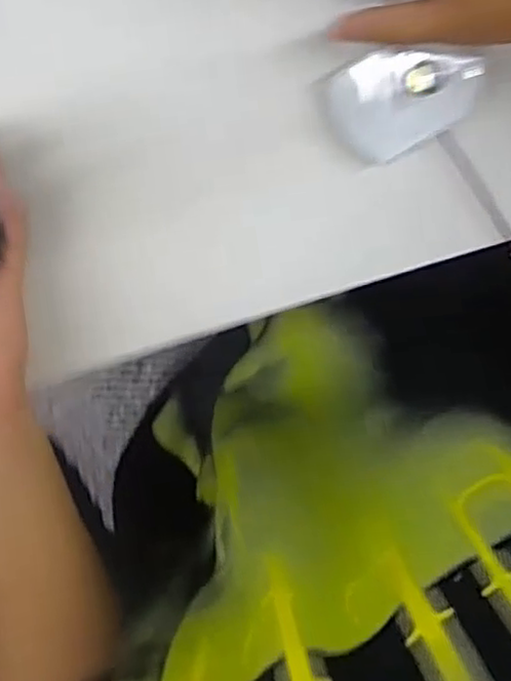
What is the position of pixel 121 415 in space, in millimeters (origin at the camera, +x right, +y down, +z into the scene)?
(-119, 63, 602)

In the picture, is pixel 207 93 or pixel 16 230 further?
pixel 207 93

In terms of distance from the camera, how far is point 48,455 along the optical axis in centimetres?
38.6

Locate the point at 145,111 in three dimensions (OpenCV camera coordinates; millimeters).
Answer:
(-70, -147, 413)

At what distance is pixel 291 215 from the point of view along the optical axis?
428mm

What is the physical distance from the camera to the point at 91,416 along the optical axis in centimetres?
59.7

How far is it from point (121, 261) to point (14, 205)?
0.103m

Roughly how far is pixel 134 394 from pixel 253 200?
0.244 meters

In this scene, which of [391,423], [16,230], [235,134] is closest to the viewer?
[16,230]

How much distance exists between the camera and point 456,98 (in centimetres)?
37.0

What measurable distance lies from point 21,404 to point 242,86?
0.231 metres

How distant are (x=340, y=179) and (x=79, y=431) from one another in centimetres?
33.3

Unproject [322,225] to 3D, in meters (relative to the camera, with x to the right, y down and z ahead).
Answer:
(0.041, -0.073, 0.425)

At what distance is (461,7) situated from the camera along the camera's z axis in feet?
1.028

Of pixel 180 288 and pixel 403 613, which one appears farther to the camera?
pixel 180 288

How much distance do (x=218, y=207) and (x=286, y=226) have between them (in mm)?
46

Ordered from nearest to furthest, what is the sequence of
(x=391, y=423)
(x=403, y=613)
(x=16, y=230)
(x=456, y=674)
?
1. (x=456, y=674)
2. (x=403, y=613)
3. (x=16, y=230)
4. (x=391, y=423)

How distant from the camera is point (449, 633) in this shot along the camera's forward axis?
0.856 feet

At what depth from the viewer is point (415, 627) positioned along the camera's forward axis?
270 millimetres

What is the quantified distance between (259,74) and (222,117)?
0.116 ft

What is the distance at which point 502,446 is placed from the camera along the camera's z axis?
1.037ft

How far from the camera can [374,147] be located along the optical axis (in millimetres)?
386
